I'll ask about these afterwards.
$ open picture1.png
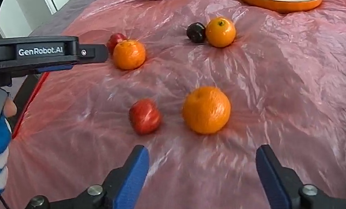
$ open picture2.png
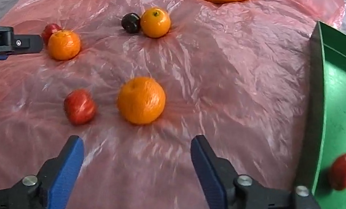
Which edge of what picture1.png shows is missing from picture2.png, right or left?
Left.
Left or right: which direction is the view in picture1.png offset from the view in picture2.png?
Left.
